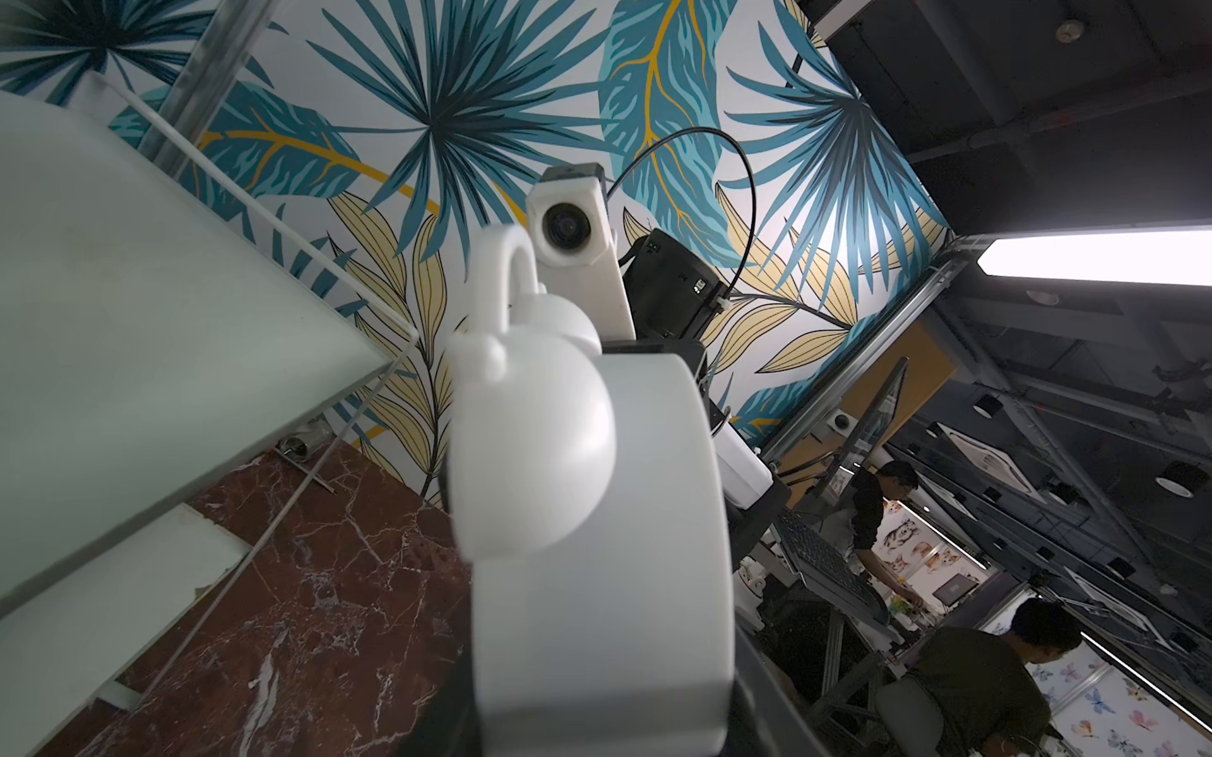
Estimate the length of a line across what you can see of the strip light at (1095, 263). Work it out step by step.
Physical size ≈ 5.5 cm
Edge pixels: (1095, 233), (1095, 280)
Apparent size = 280 - 233 = 47 px
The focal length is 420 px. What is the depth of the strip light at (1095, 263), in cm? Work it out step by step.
Depth = focal length × physical size / apparent size = 420 × 5.5 / 47 = 49.1 cm
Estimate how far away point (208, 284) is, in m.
0.205
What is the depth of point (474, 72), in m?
0.621
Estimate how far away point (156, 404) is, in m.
0.142
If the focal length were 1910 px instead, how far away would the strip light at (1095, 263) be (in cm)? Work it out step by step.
Depth = focal length × physical size / apparent size = 1910 × 5.5 / 47 = 223.5 cm
